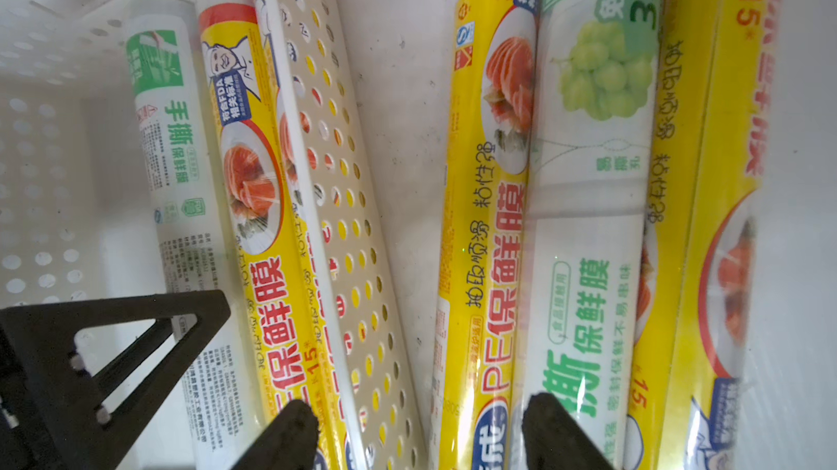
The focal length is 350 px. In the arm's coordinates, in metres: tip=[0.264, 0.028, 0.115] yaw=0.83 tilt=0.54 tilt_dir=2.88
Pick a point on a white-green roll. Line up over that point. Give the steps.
White-green roll: pixel (593, 186)
Where the gripper would land: (450, 341)
Offset right in the image ~ 0.058 m
Offset up in the image ~ 0.065 m
Image right, in the arm's axes = (cos(yaw), sin(yaw)) = (cos(0.83), sin(0.83)) = (0.675, 0.738)
Image up, in the arm's axes = (-sin(yaw), cos(yaw)) = (-0.738, 0.675)
Move = offset right * image right + offset up * image up = 0.058 * (0.675, 0.738) + 0.065 * (-0.738, 0.675) = (-0.009, 0.087) m
Goal = tip + move = (0.264, 0.028) + (-0.009, 0.087) = (0.255, 0.115) m
Distance to move = sqrt((-0.009)**2 + 0.087**2) = 0.087 m
Already lined up (within 0.02 m)? 0.087 >= 0.02, so no
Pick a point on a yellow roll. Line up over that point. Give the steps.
Yellow roll: pixel (490, 186)
Where the gripper would land: (450, 341)
Offset right in the image ~ 0.019 m
Offset up in the image ~ 0.067 m
Image right, in the arm's axes = (cos(yaw), sin(yaw)) = (cos(0.83), sin(0.83)) = (0.675, 0.738)
Image up, in the arm's axes = (-sin(yaw), cos(yaw)) = (-0.738, 0.675)
Move = offset right * image right + offset up * image up = 0.019 * (0.675, 0.738) + 0.067 * (-0.738, 0.675) = (-0.037, 0.059) m
Goal = tip + move = (0.264, 0.028) + (-0.037, 0.059) = (0.227, 0.087) m
Distance to move = sqrt((-0.037)**2 + 0.059**2) = 0.070 m
Already lined up (within 0.02 m)? 0.070 >= 0.02, so no
